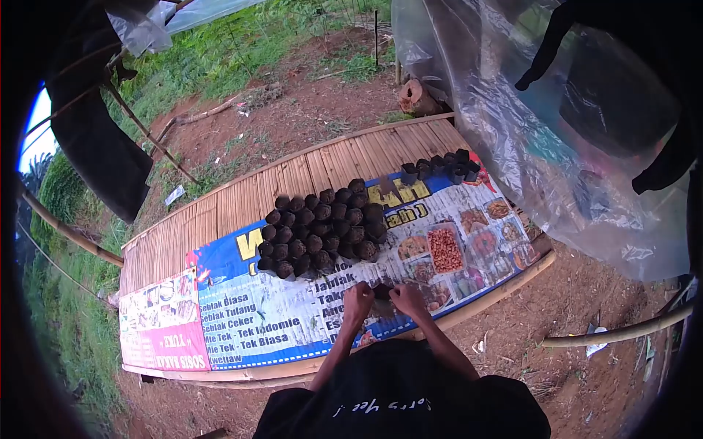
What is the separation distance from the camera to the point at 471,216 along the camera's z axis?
77.8 cm

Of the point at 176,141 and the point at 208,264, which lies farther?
the point at 176,141

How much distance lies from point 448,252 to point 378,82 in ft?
10.219

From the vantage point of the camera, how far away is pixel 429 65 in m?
1.060

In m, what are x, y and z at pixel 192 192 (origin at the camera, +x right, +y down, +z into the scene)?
(-2.155, -0.375, 2.284)

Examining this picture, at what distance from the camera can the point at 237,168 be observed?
2393 mm

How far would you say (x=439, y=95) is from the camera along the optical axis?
1140 mm

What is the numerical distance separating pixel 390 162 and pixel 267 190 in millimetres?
548

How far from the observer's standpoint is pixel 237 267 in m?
0.794

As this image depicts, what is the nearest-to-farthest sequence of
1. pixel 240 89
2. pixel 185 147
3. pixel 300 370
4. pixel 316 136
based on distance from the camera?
pixel 300 370 → pixel 316 136 → pixel 185 147 → pixel 240 89

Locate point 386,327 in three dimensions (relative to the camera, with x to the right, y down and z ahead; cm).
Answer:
(8.3, 34.0, 65.5)

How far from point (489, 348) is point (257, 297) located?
147.5cm

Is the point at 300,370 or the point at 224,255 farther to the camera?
the point at 224,255

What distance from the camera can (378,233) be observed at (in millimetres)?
721

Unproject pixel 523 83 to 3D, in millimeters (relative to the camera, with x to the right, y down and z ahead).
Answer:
(539, -455, 490)

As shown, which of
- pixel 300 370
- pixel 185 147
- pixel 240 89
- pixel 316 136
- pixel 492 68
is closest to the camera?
pixel 300 370

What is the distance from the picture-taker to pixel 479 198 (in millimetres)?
808

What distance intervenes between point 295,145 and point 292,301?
2104 millimetres

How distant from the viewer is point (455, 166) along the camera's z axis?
0.805 metres

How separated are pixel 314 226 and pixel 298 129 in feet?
7.128

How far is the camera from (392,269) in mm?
729

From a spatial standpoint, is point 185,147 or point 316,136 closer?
point 316,136

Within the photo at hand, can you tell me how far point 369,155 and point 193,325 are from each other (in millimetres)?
1093
